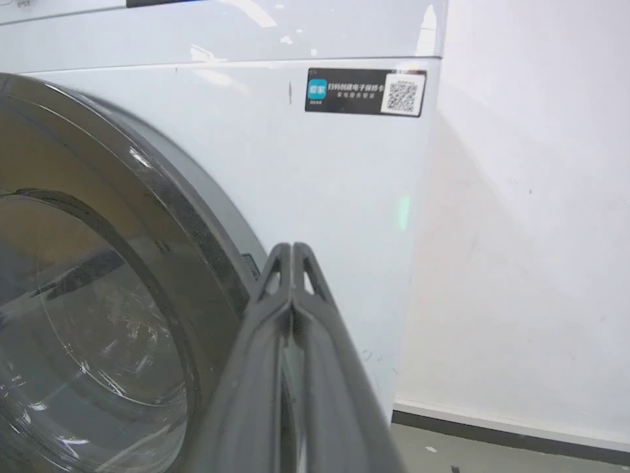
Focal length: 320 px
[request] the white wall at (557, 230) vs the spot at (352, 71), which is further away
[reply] Farther: the white wall at (557, 230)
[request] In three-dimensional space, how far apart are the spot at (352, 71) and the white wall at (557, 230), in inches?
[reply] roughly 27 inches
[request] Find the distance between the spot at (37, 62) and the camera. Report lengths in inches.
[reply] Maybe 8 inches.
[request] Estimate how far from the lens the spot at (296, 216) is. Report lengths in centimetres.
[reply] The camera is 21 centimetres from the spot at (296, 216).
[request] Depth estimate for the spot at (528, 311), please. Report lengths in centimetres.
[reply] I'd estimate 72 centimetres.
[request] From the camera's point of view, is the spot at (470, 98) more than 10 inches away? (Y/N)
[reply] Y
